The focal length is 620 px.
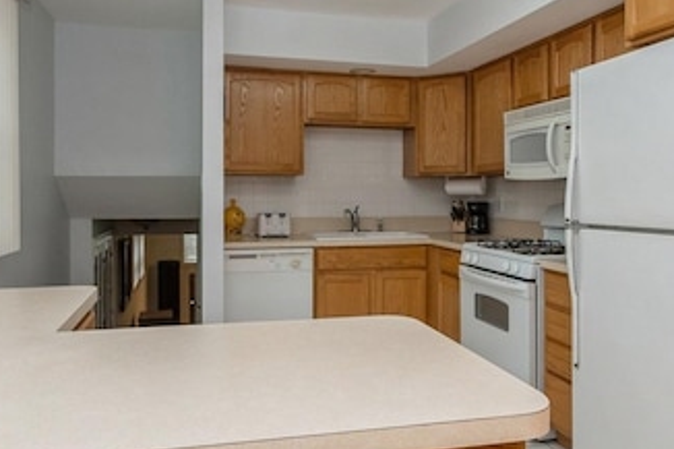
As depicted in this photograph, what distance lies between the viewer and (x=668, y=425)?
1.92 meters

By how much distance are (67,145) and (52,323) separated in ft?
10.5

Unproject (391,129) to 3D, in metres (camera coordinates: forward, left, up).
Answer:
(4.70, -0.41, 0.73)

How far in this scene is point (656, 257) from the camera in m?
1.93

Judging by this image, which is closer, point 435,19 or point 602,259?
point 602,259

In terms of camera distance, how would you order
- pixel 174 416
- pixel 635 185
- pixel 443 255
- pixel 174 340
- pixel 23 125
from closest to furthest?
pixel 174 416
pixel 174 340
pixel 635 185
pixel 23 125
pixel 443 255

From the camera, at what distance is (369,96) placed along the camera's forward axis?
4.40m

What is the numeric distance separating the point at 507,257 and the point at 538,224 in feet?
3.06

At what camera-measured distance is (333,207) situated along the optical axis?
4.67m

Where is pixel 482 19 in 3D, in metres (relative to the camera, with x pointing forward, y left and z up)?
(3.33, -0.79, 1.12)

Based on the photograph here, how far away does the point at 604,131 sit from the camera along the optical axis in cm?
215

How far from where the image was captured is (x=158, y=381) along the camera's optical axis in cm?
105

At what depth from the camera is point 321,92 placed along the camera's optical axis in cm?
428

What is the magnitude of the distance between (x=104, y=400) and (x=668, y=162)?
66.1 inches

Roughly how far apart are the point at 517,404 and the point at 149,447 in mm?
531

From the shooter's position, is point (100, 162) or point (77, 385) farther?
point (100, 162)

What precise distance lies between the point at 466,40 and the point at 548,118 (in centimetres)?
70

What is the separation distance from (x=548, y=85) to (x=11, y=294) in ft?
9.08

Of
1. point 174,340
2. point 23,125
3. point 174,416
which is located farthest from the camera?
point 23,125

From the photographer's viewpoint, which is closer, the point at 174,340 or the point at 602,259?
the point at 174,340

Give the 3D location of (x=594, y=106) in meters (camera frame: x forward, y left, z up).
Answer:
(2.20, -0.92, 0.43)

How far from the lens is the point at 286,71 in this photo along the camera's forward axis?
4218 mm

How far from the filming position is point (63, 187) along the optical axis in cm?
440
